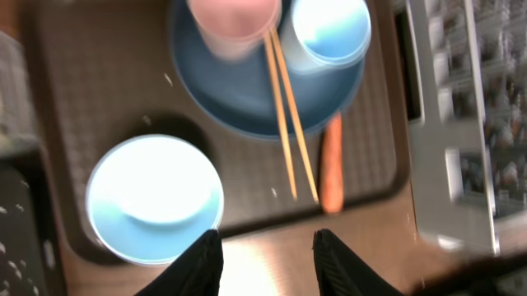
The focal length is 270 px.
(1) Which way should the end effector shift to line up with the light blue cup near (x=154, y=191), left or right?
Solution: Left
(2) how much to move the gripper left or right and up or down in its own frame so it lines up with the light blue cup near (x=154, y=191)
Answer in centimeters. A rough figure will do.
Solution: 12 cm to the left, 10 cm down
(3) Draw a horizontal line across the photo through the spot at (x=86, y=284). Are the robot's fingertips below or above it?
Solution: Above
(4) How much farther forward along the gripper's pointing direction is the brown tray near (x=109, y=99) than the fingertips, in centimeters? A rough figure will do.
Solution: Approx. 20 cm
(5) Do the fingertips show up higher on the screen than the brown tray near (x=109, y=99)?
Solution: No
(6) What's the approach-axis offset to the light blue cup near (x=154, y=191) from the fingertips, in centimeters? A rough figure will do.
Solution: Approx. 17 cm
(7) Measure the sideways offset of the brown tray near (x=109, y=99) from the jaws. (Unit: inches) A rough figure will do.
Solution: 6 in to the left
